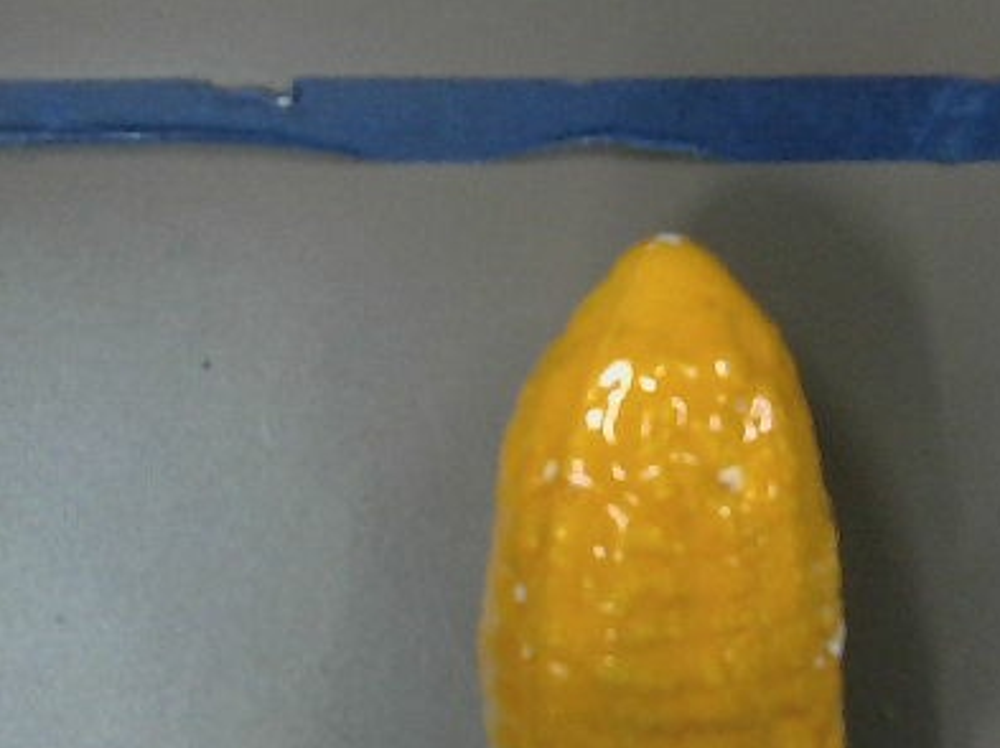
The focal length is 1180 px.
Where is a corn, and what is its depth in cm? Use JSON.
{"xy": [660, 644], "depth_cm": 12.2}
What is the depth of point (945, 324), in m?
0.14
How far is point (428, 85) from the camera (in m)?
0.14
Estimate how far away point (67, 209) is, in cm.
14.3
